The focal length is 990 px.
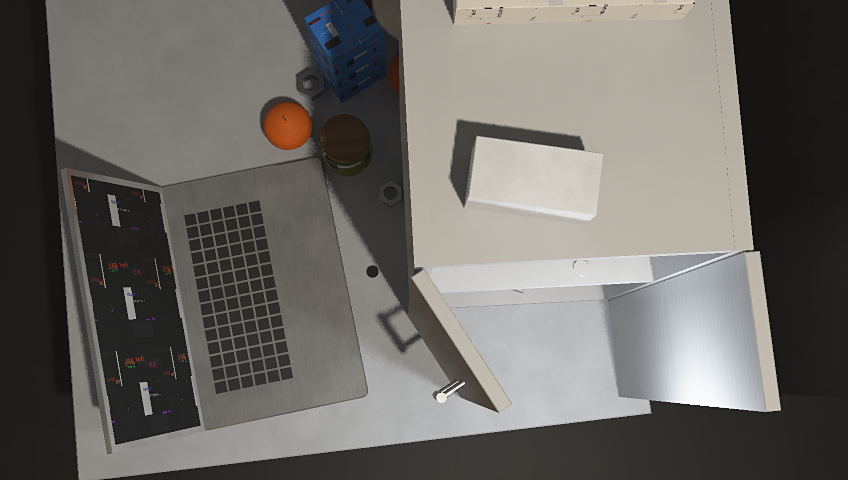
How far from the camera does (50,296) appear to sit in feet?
6.790

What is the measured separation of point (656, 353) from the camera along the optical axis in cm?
120.0

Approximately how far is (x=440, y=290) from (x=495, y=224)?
0.953 feet

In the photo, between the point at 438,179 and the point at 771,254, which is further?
the point at 771,254

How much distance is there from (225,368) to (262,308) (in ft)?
0.327

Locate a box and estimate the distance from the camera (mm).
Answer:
[347,46], 1291 mm

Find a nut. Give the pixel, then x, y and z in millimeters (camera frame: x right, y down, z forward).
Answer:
(307, 77), at (-174, -242, 1476)

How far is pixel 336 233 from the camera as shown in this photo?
1.448 meters

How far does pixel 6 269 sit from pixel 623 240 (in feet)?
5.249

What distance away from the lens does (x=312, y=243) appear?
144.4 centimetres

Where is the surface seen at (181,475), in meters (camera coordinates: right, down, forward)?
(-0.496, 0.482, 2.026)

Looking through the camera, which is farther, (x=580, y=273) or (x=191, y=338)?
(x=191, y=338)

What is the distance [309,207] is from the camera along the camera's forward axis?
145.1 cm

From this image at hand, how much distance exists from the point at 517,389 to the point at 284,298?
36.2cm

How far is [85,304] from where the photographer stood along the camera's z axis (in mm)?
1220

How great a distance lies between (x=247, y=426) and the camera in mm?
1418

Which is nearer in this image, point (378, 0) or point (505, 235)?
point (505, 235)

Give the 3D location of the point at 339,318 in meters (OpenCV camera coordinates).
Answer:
(-0.122, 0.113, 1.430)

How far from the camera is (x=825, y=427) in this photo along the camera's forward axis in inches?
81.33
